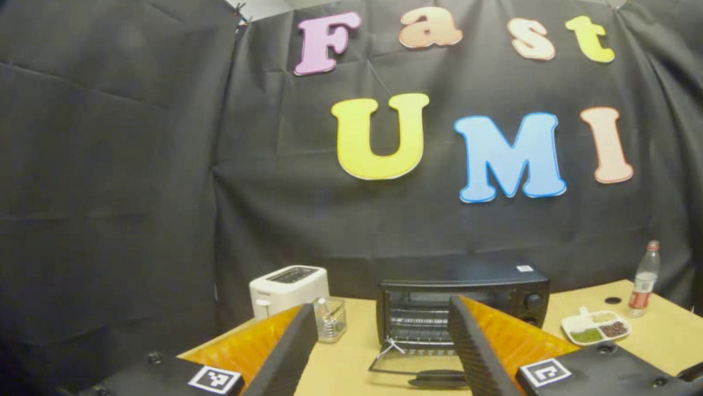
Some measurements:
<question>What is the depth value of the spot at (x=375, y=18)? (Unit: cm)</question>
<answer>103.4 centimeters</answer>
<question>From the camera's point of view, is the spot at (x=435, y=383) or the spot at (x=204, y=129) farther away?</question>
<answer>The spot at (x=204, y=129)</answer>
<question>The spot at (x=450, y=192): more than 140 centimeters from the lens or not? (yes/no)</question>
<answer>No</answer>
